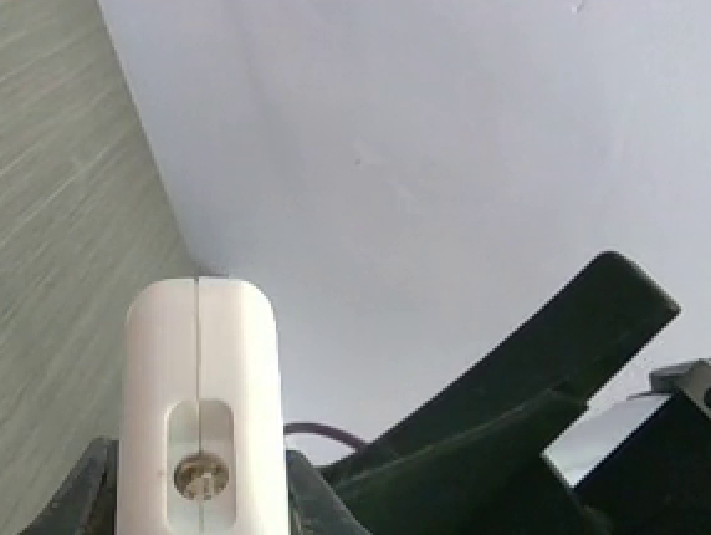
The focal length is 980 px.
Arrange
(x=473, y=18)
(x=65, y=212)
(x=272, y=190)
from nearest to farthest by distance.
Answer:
(x=65, y=212) → (x=473, y=18) → (x=272, y=190)

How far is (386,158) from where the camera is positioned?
0.73 metres

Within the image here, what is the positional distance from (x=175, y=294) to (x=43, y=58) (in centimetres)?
50.1

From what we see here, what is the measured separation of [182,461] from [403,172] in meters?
0.65

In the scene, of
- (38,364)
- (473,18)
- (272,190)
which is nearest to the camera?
(38,364)

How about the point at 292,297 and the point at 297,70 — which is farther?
the point at 292,297

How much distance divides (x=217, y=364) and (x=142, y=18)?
644 millimetres

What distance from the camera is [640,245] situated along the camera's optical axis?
74.8 cm

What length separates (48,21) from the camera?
584 mm

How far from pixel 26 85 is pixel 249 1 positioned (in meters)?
0.21

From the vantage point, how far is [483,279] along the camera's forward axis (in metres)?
0.77

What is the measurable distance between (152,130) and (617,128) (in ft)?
1.09

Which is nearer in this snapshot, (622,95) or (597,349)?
(597,349)

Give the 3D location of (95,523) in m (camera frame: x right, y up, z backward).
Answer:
(-0.030, -0.030, -0.110)

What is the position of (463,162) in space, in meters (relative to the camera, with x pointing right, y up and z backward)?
(0.076, 0.074, -0.732)

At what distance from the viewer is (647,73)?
2.304ft

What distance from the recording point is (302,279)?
0.77 meters

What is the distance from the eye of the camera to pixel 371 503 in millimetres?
222

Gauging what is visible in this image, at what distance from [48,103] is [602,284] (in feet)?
1.34

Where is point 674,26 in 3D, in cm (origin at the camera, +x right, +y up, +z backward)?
(20.8, 15.8, -69.0)

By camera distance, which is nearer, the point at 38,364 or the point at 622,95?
the point at 38,364

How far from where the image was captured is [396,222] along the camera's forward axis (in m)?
0.75

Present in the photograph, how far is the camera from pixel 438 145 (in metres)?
0.73
